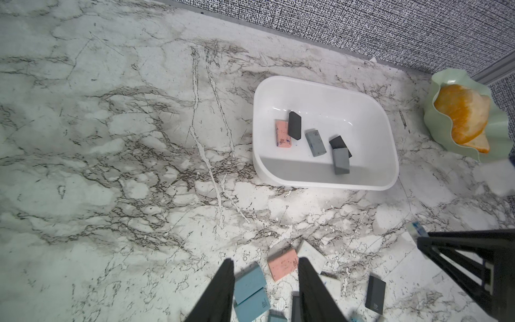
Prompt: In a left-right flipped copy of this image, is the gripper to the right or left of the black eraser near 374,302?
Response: right

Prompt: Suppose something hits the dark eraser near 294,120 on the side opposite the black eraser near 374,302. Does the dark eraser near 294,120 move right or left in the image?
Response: right

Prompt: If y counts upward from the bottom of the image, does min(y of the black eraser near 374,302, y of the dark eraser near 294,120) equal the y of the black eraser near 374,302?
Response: yes

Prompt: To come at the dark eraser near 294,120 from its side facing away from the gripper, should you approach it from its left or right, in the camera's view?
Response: right

